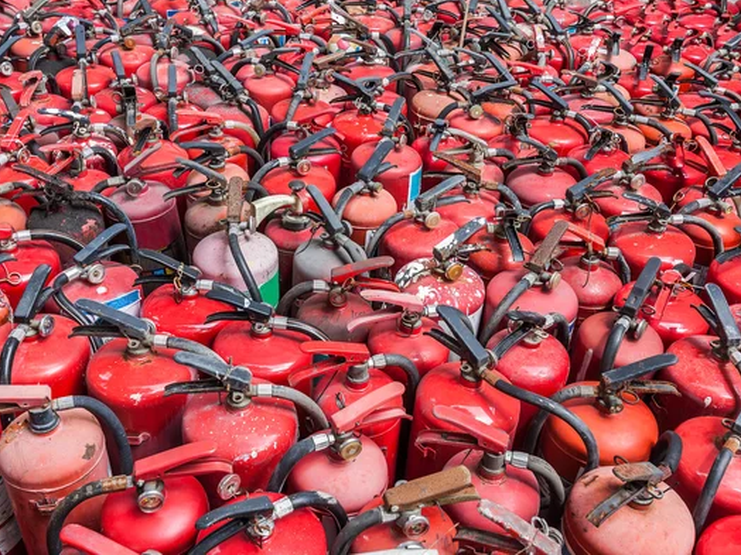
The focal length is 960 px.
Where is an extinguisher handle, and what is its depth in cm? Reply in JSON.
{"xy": [181, 462], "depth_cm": 119.7}
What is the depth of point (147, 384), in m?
1.365
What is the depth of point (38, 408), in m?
1.255
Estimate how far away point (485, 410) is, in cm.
138.2
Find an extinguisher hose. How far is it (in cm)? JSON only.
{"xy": [557, 413], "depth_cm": 131.6}
